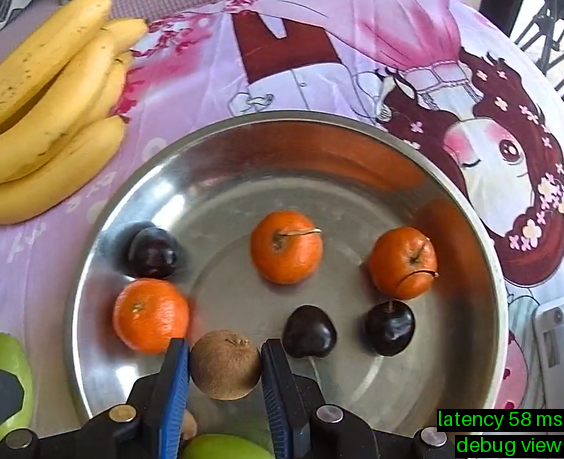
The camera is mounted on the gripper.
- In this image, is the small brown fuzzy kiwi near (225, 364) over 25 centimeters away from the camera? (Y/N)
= N
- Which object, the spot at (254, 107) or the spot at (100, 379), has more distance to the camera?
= spot at (254, 107)
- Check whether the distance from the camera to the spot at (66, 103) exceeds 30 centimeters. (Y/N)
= N
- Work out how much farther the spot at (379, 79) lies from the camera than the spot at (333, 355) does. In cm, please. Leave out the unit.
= 7.3
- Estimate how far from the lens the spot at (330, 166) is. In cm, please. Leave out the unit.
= 20.8
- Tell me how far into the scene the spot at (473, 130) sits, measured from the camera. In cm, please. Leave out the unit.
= 22.1
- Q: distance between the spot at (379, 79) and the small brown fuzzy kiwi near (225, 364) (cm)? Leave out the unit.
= 23.6
